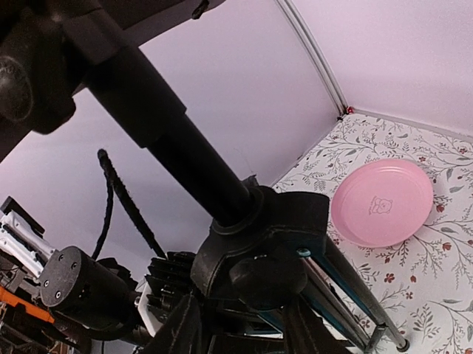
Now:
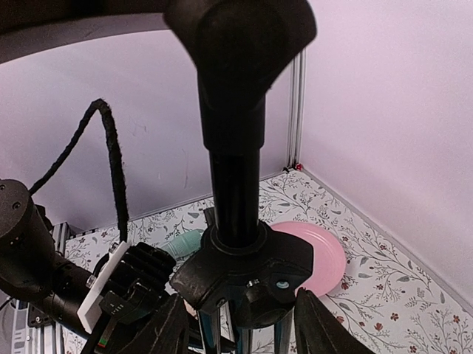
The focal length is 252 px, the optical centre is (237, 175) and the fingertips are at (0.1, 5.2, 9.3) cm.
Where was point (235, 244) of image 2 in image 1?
[230, 222]
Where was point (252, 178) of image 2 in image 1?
[203, 150]
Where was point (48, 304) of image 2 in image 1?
[138, 336]
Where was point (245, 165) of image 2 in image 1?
[176, 142]
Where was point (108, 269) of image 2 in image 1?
[147, 287]
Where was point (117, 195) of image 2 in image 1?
[139, 226]
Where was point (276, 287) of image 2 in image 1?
[295, 256]
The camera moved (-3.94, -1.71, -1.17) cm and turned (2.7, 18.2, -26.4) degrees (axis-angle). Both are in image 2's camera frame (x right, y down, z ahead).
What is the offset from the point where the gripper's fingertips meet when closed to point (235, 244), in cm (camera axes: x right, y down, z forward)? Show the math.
In image 1: (230, 222)
Lens distortion: small
With the camera's turn undone = (230, 222) rotated by (-2.7, -18.2, 26.4) degrees = (123, 210)
Shift in x = 123 - 235 = -112 px
Pixels from centre = 123 - 237 = -114 px
Depth = (focal length × move right - pixels from centre × move ahead) / shift = (252 × (-3.94) - (-114) × (-1.17)) / (-112) = (-992.88 - 133.38) / (-112) = -1126.26 / (-112) = 10.1 cm
Right of the camera = (x - centre x) × depth / focal length = (235 - 237) × 10.1 / 252 = -0.1 cm
Down from the camera = (y - centre y) × depth / focal length = (244 - 175) × 10.1 / 252 = 2.8 cm
Offset = (right, down, depth) - fingertips = (-0.1, 2.8, 10.1) - (0.1, 5.2, 9.3) = (-0.2, -2.4, 0.8) cm
If I closed now, would that point be between the fingertips? no
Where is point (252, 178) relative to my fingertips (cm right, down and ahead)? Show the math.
In image 1: (203, 150)
Lens distortion: small
With the camera's turn undone = (203, 150) rotated by (-2.7, -18.2, 26.4) degrees = (132, 127)
Shift in x = 132 - 252 = -120 px
Pixels from centre = 132 - 237 = -105 px
Depth = (focal length × move right - pixels from centre × move ahead) / shift = (252 × (-3.94) - (-105) × (-1.17)) / (-120) = (-992.88 - 122.85) / (-120) = -1115.73 / (-120) = 9.3 cm
Right of the camera = (x - centre x) × depth / focal length = (252 - 237) × 9.3 / 252 = 0.6 cm
Down from the camera = (y - centre y) × depth / focal length = (178 - 175) × 9.3 / 252 = 0.1 cm
Offset = (right, down, depth) - fingertips = (0.6, 0.1, 9.3) - (0.1, 5.2, 9.3) = (0.5, -5.1, 0.0) cm
If I closed now, would that point be between the fingertips? no
